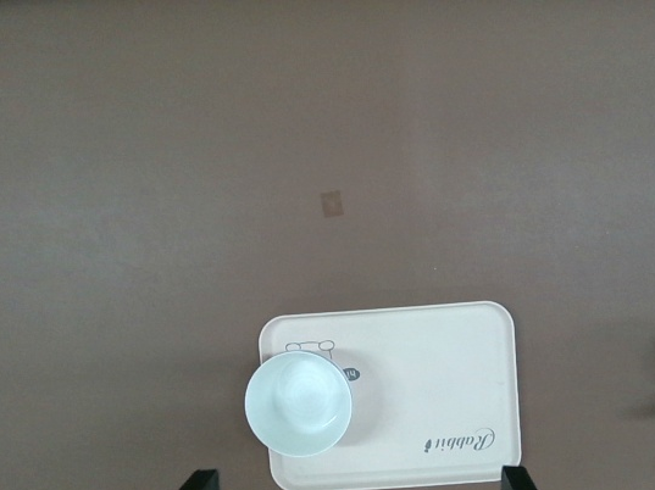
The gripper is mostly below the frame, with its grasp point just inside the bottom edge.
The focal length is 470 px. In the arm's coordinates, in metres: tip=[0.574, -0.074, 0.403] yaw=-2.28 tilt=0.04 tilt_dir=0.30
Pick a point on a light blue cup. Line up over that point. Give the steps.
Light blue cup: pixel (298, 395)
Spot straight below the gripper: (395, 326)
Gap right in the picture ~ -0.117 m
Gap up in the picture ~ -0.080 m
Picture right, in the arm's axes = (cos(yaw), sin(yaw)) = (cos(-2.28), sin(-2.28)) = (-0.651, -0.759)
Picture up, in the arm's axes = (-sin(yaw), cos(yaw)) = (0.759, -0.651)
Move = gap right * picture right + gap up * picture up = -0.117 * (-0.651, -0.759) + (-0.080) * (0.759, -0.651) = (0.015, 0.141) m
New position = tip + move = (0.574, -0.074) + (0.015, 0.141) = (0.589, 0.067) m
Length of the move = sqrt(0.015**2 + 0.141**2) = 0.142 m
Lined up already (within 0.02 m)? 0.142 >= 0.02, so no
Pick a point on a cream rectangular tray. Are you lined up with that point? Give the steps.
Cream rectangular tray: pixel (431, 371)
Spot straight below the gripper: (395, 326)
Gap right in the picture ~ 0.042 m
Gap up in the picture ~ -0.056 m
Picture right, in the arm's axes = (cos(yaw), sin(yaw)) = (cos(-2.28), sin(-2.28)) = (-0.651, -0.759)
Picture up, in the arm's axes = (-sin(yaw), cos(yaw)) = (0.759, -0.651)
Move = gap right * picture right + gap up * picture up = 0.042 * (-0.651, -0.759) + (-0.056) * (0.759, -0.651) = (-0.070, 0.005) m
New position = tip + move = (0.574, -0.074) + (-0.070, 0.005) = (0.504, -0.069) m
Length of the move = sqrt((-0.070)**2 + 0.005**2) = 0.070 m
Lined up (within 0.02 m)? 0.070 >= 0.02, so no
